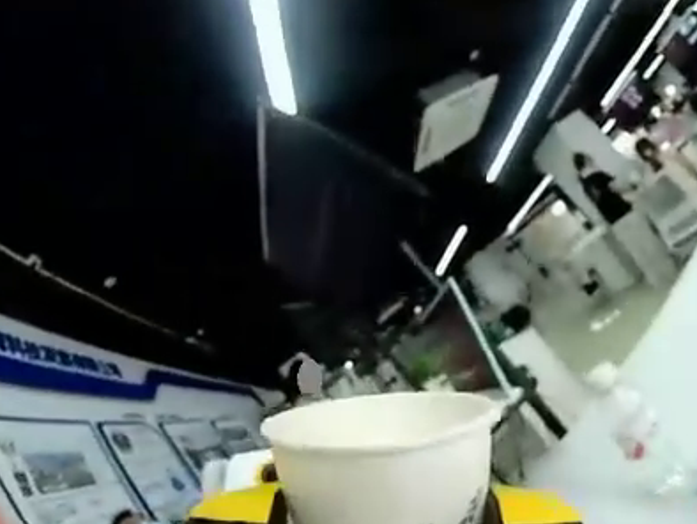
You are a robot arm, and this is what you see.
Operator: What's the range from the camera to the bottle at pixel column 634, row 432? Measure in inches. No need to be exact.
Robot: 11
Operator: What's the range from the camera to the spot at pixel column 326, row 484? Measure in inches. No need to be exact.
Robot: 3
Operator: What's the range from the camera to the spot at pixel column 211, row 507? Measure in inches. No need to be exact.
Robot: 3
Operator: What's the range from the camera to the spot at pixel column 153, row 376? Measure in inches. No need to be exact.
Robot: 120
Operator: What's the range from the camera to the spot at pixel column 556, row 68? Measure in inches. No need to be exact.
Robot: 157
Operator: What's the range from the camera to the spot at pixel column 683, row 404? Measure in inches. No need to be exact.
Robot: 13
